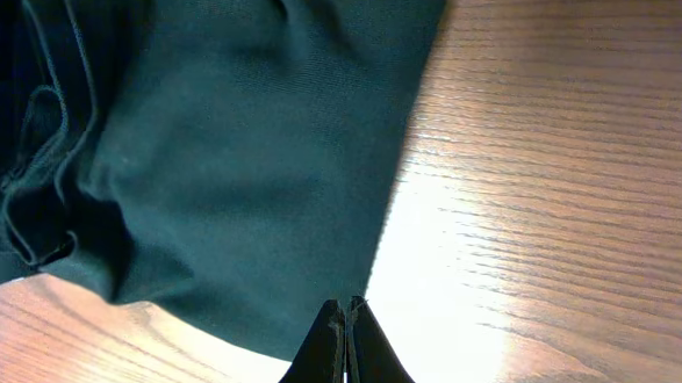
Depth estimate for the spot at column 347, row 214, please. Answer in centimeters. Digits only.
19.1
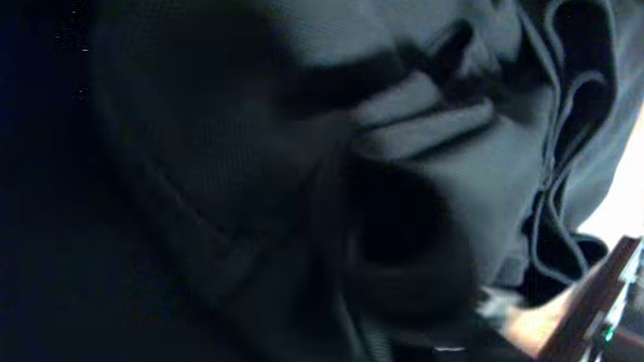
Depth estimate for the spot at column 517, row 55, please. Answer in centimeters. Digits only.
13.8
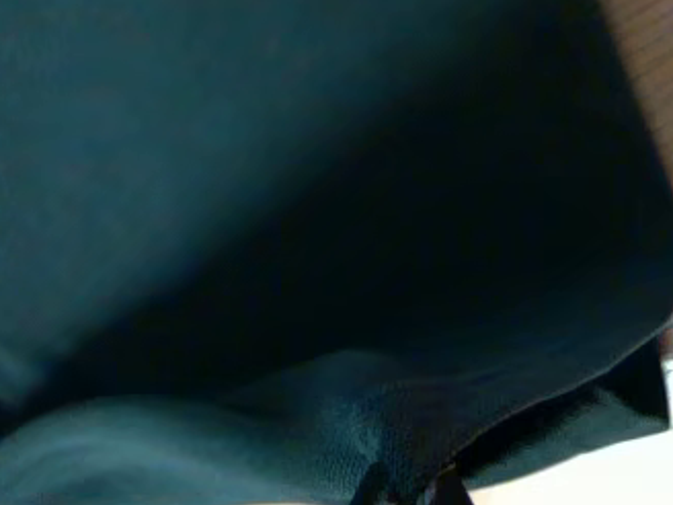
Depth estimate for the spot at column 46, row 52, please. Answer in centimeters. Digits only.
27.3
